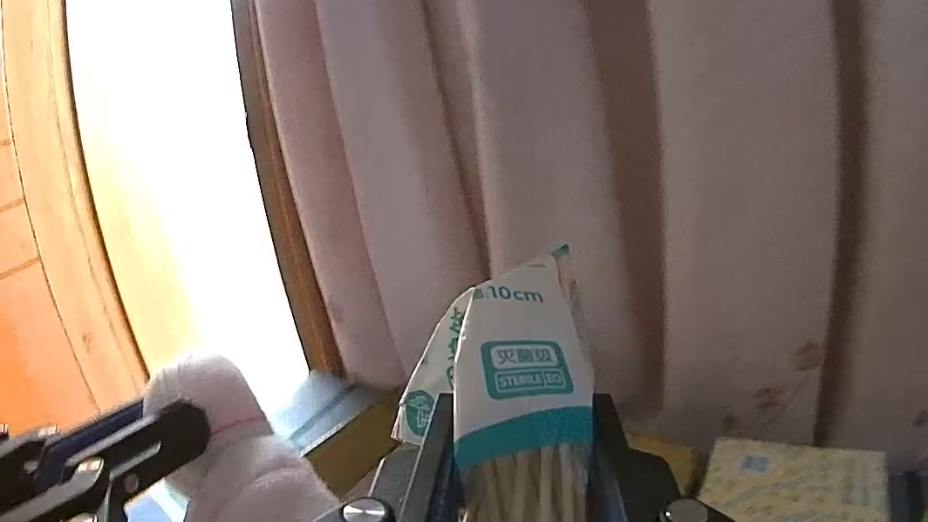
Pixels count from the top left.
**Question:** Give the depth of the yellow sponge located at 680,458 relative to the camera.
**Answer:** approx. 9.6in

